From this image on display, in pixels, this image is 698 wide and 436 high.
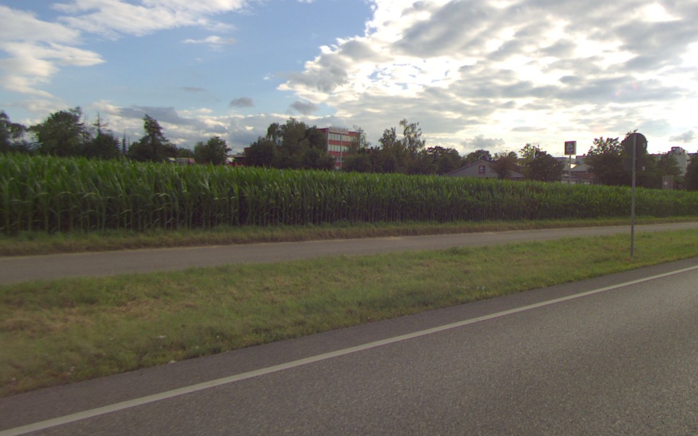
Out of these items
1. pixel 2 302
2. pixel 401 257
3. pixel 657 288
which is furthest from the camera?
pixel 401 257

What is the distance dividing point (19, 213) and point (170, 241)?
313cm

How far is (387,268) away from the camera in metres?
11.1

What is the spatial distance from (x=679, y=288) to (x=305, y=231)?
31.9 feet

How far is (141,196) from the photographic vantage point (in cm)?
1344

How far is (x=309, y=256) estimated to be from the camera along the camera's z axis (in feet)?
39.0

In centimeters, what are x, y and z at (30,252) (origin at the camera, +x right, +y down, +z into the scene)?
(-650, 67, 1116)

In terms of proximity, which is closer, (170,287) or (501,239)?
(170,287)

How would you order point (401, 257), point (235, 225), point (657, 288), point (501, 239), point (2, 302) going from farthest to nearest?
point (501, 239)
point (235, 225)
point (401, 257)
point (657, 288)
point (2, 302)

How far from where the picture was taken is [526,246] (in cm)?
1496

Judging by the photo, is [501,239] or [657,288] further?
[501,239]

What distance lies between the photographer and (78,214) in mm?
12442

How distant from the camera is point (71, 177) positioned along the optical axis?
42.8 ft

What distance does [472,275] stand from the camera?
9600 millimetres

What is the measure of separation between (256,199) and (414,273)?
6531 mm

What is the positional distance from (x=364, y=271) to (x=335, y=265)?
2.31ft

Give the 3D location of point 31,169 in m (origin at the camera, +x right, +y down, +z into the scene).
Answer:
(-7.35, -1.09, 12.58)

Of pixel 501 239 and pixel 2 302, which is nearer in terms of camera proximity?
pixel 2 302

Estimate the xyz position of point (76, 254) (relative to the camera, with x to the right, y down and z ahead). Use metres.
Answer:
(-5.73, 0.72, 11.41)

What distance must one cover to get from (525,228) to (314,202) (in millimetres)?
9860

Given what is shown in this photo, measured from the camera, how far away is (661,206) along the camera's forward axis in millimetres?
32307

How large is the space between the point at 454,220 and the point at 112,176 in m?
12.3

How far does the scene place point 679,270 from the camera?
10091mm
